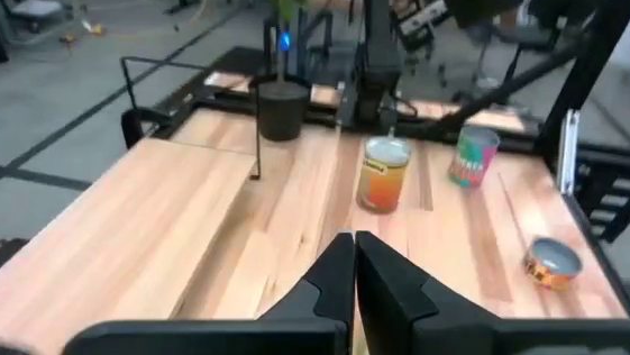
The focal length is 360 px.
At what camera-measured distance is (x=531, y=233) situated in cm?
55.7

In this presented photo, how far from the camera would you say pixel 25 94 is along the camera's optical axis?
2561 millimetres

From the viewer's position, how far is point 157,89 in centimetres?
283.6

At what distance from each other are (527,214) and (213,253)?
0.50m

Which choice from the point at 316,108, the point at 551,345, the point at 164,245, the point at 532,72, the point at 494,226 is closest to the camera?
the point at 551,345

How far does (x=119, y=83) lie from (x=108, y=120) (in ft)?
1.95

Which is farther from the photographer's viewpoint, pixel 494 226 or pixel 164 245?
pixel 494 226

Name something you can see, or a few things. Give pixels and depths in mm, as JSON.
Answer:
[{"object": "orange-labelled can", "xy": [384, 175], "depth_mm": 517}]

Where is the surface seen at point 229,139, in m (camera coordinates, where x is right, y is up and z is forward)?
(-0.165, 0.072, 0.707)

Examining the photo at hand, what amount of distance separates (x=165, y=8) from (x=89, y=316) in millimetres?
5110

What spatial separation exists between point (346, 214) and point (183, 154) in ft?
0.89

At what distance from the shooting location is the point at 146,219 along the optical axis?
458 mm

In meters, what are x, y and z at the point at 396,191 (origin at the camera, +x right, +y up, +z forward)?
(0.122, -0.021, 0.541)

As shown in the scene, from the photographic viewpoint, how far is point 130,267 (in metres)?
0.40

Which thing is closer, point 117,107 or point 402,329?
point 402,329

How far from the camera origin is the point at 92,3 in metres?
4.47

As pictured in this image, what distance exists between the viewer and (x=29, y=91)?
2.61 metres

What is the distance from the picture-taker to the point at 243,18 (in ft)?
14.81
